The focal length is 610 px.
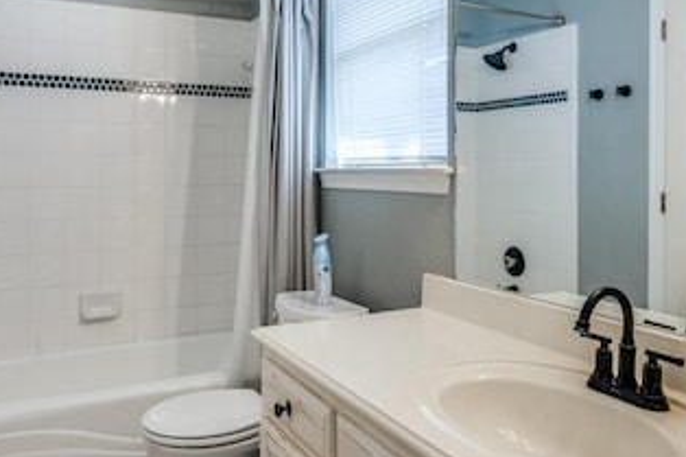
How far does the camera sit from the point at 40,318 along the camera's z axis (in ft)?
9.46

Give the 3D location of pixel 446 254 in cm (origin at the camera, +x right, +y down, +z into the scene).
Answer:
(31, 7, 183)

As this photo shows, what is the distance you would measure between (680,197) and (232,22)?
102 inches

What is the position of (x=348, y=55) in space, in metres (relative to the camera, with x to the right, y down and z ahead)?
(0.02, -0.68, 2.33)

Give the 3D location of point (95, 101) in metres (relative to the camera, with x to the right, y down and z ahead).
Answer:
(-1.21, -0.63, 2.94)

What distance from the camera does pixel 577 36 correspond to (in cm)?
138

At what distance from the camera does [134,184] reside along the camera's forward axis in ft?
10.0

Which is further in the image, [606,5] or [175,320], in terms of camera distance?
[175,320]

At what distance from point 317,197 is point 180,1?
55.0 inches

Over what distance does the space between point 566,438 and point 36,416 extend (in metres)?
1.89

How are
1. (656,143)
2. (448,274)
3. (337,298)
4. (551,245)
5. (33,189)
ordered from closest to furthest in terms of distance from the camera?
1. (656,143)
2. (551,245)
3. (448,274)
4. (337,298)
5. (33,189)

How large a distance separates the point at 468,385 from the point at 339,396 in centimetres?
27

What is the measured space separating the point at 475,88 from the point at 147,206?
6.43ft

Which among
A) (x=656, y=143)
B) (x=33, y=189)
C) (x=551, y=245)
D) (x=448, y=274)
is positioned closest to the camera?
(x=656, y=143)

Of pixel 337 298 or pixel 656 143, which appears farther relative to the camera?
pixel 337 298

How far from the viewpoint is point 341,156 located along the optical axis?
2.41 metres

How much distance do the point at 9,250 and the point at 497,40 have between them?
2.37 meters

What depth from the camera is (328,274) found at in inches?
88.5

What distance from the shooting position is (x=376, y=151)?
2169mm

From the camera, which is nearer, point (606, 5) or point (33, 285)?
point (606, 5)

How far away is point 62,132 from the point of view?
288 centimetres

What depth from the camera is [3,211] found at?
279 centimetres

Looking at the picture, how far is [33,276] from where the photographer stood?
2.87 m
